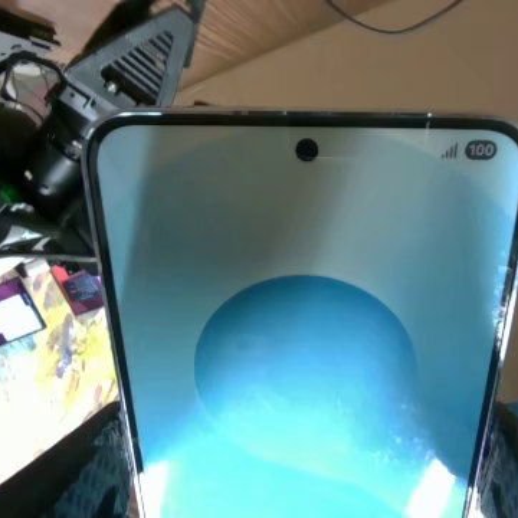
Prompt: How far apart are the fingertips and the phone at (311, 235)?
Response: 4.2 cm

